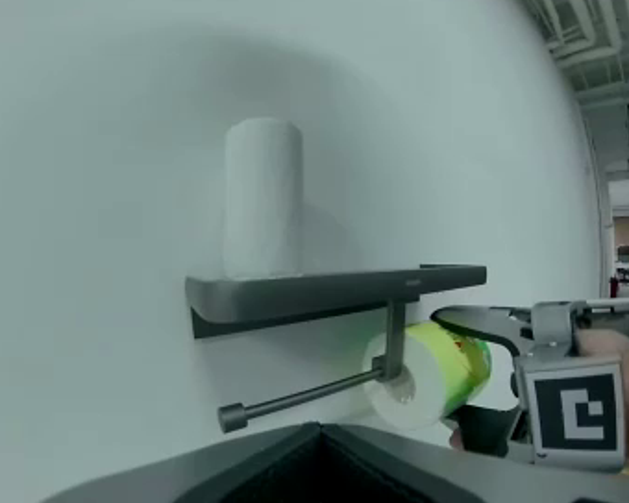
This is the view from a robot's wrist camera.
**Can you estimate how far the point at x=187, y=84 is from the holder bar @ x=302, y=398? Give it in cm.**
The estimated distance from the point at x=187, y=84 to the holder bar @ x=302, y=398 is 26.8 centimeters.

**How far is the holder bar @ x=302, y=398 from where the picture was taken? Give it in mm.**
The holder bar @ x=302, y=398 is at a depth of 171 millimeters.

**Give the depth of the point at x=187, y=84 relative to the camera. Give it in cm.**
From the lens, the point at x=187, y=84 is about 21.6 centimeters away.

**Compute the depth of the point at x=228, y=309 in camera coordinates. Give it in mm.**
The z-distance from the camera to the point at x=228, y=309 is 129 millimeters.

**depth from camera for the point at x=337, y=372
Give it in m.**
From the lens, the point at x=337, y=372 is about 0.275 meters away.

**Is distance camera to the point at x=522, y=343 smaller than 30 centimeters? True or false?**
True.

